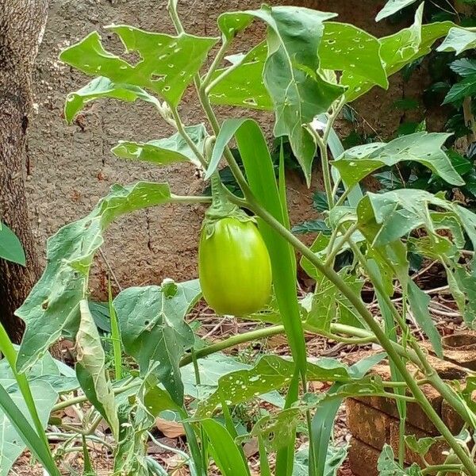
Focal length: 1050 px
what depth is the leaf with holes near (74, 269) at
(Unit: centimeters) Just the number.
93.7

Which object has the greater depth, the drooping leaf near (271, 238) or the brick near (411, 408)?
brick

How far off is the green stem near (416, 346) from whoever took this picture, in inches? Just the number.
43.2

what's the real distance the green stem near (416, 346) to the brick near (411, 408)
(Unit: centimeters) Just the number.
66.6

